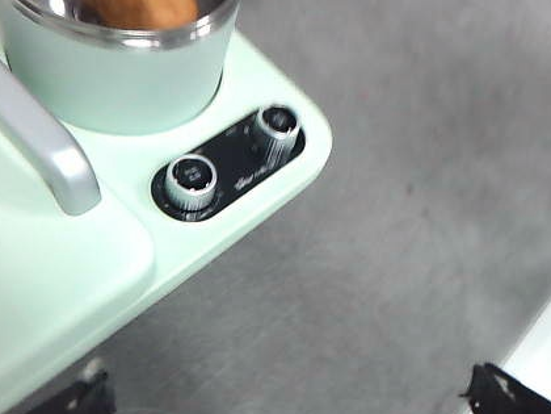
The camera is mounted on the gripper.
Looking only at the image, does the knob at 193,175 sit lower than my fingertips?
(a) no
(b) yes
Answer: a
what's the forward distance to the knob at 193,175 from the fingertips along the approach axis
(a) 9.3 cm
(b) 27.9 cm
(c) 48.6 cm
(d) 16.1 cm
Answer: b
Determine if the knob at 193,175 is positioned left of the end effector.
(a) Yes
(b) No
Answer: a
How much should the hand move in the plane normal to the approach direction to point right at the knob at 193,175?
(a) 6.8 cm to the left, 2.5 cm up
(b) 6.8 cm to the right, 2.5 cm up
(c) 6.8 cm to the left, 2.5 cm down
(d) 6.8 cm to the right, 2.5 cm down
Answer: c
